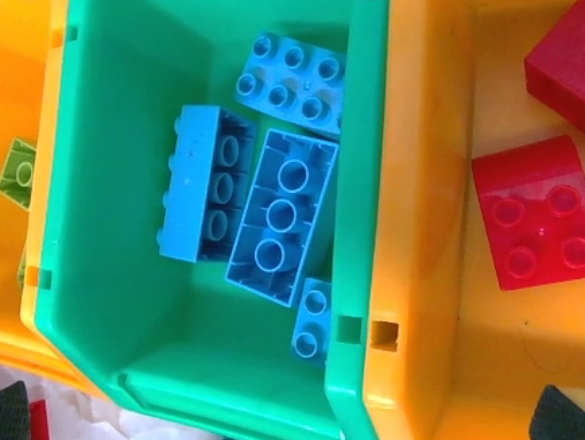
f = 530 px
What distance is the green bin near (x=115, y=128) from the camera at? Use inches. 7.9 inches
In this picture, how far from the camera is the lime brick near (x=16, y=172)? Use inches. 11.0 inches
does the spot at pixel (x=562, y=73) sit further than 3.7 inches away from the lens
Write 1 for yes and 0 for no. 1
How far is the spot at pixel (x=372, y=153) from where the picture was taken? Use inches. 5.3 inches
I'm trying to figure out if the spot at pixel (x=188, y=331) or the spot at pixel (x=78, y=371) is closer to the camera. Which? the spot at pixel (x=78, y=371)
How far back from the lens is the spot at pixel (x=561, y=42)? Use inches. 6.2 inches
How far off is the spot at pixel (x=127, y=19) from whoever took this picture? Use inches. 8.0 inches
